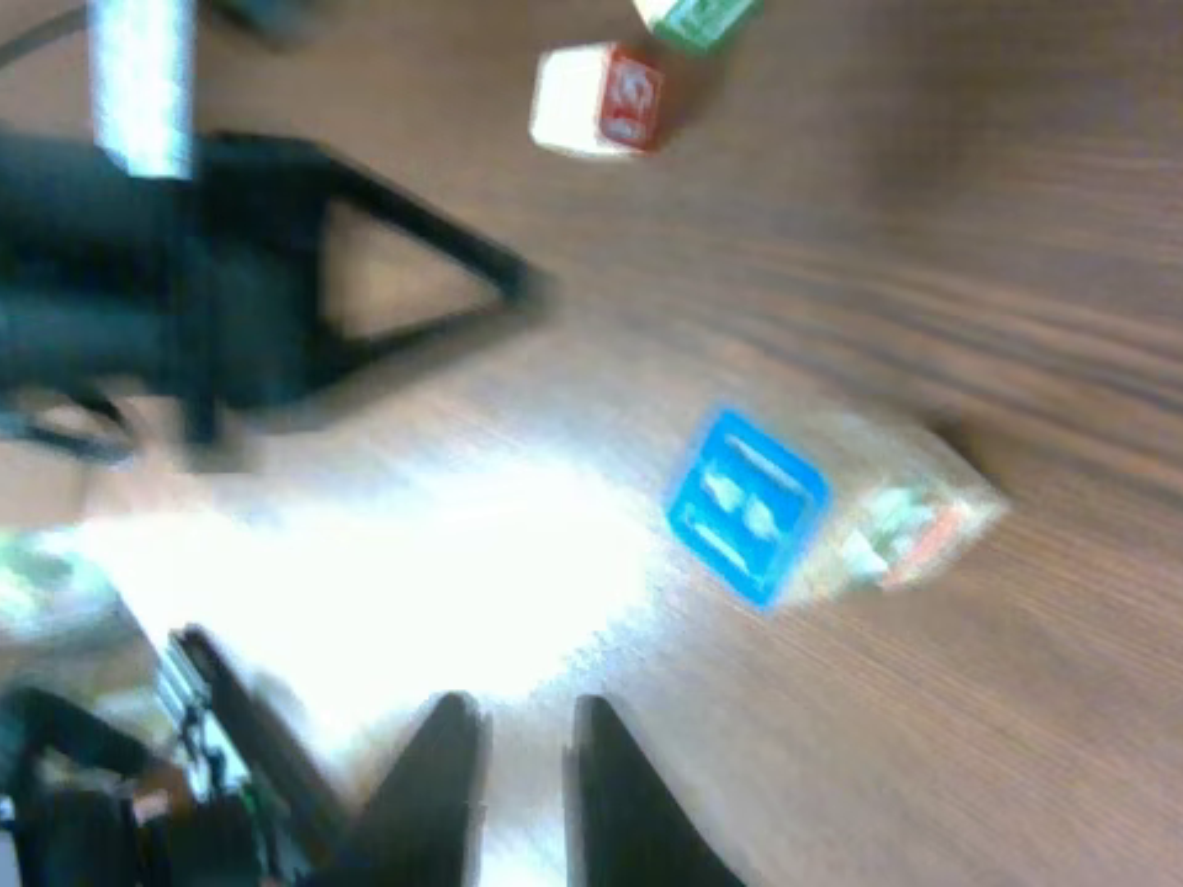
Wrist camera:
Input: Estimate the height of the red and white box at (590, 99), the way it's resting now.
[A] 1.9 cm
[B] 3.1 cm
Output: [B] 3.1 cm
